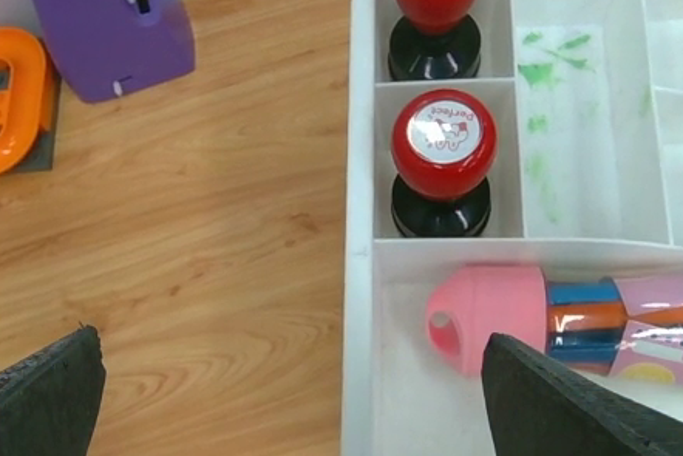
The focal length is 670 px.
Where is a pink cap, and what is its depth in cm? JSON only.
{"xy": [489, 300], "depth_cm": 23.5}
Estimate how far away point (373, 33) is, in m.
0.255
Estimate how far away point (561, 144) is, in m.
0.291
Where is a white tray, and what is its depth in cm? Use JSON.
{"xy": [652, 183], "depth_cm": 26.0}
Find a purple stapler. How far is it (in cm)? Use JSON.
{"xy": [115, 22], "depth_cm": 50.5}
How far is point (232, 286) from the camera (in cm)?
51.3
